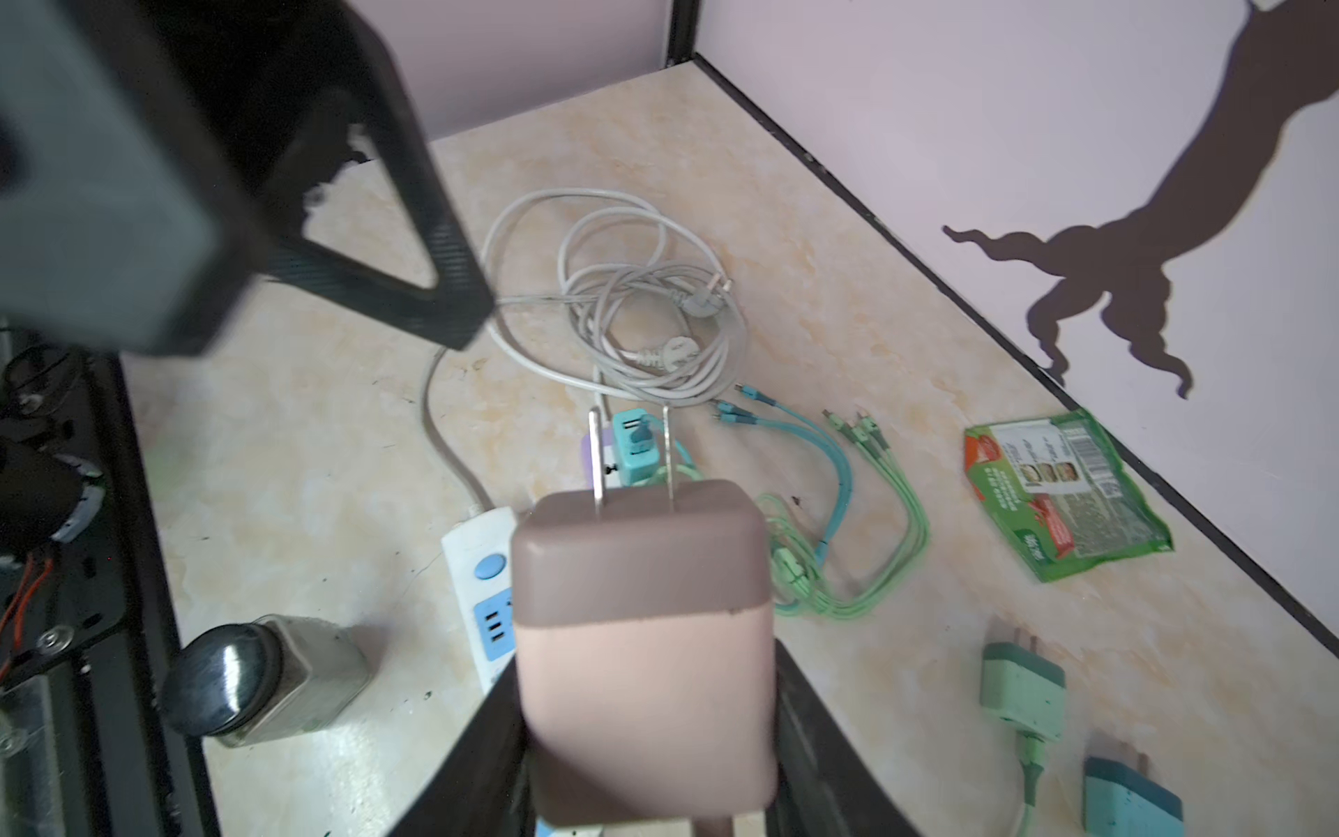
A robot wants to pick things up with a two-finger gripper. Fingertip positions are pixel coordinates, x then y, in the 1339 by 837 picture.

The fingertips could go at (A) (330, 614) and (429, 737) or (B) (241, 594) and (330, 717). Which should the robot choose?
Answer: B

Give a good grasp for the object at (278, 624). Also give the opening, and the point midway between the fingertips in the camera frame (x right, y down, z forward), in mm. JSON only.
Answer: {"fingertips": [[220, 797], [290, 579]], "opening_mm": 90, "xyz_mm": [-198, 133, 237]}

